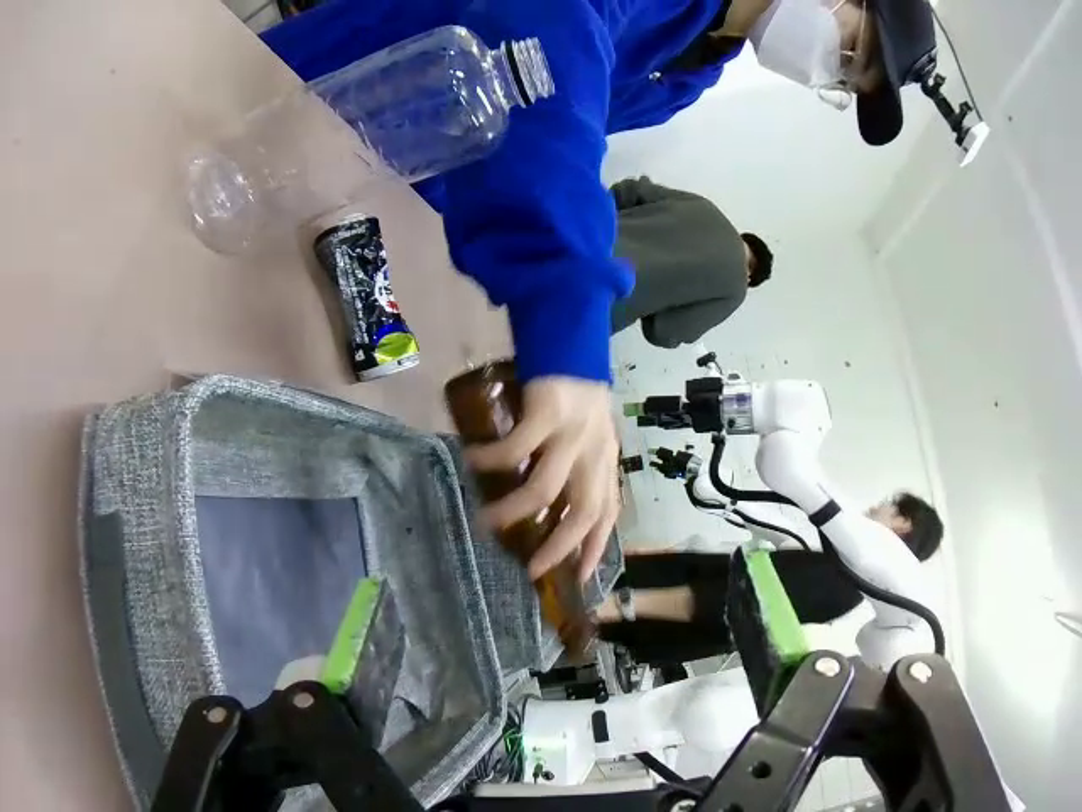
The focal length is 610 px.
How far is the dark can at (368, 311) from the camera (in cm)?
48.0
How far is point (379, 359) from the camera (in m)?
0.467
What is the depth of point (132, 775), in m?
0.185
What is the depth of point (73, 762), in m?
0.167
